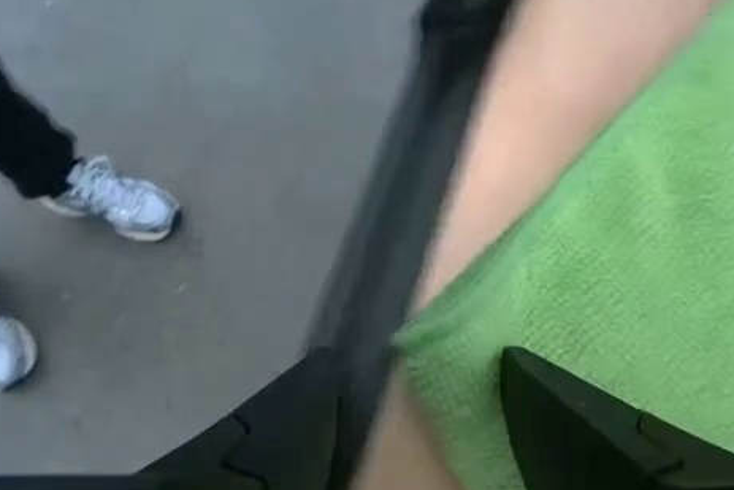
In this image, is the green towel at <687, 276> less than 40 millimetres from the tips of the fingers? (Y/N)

N

